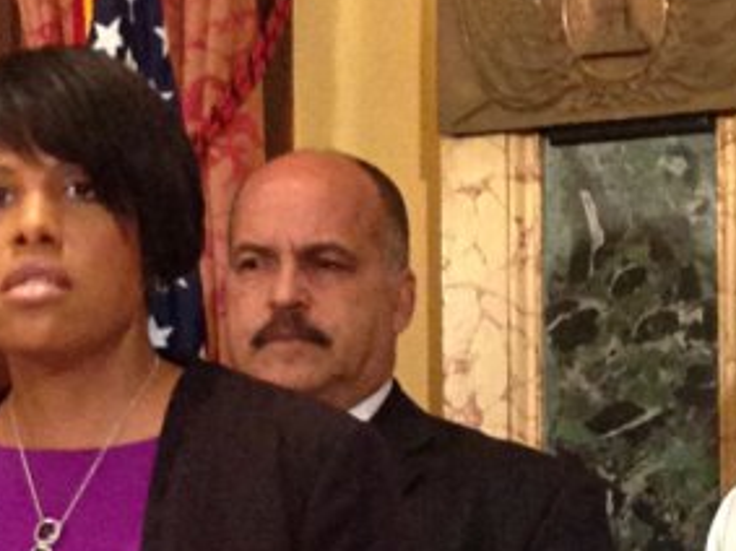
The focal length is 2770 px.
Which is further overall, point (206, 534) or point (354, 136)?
point (354, 136)

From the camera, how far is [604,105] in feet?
14.4

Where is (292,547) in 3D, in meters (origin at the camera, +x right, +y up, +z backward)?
(-0.07, -0.24, -2.49)

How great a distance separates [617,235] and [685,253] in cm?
12

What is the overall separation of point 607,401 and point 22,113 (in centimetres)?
194

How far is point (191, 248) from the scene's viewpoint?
2.67 metres

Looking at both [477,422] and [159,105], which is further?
[477,422]

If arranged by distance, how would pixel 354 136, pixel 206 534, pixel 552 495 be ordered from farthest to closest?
pixel 354 136 > pixel 552 495 > pixel 206 534

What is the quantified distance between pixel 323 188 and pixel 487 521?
60 cm

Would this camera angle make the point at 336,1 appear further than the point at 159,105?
Yes

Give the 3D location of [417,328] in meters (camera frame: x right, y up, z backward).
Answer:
(0.08, -0.09, -4.72)

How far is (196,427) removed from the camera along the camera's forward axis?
101 inches

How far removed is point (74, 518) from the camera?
2558mm

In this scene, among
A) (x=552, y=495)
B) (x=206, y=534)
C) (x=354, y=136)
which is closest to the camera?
(x=206, y=534)

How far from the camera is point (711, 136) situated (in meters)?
4.35

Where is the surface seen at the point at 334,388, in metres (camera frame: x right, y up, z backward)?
(-0.05, -0.16, -4.02)

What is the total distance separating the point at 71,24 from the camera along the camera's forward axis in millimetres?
4630

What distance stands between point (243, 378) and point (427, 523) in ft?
4.03

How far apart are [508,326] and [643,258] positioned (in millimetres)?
248

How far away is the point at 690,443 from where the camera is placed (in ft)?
14.1

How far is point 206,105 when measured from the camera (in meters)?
4.62

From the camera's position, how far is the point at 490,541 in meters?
3.81

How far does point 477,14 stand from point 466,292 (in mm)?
454
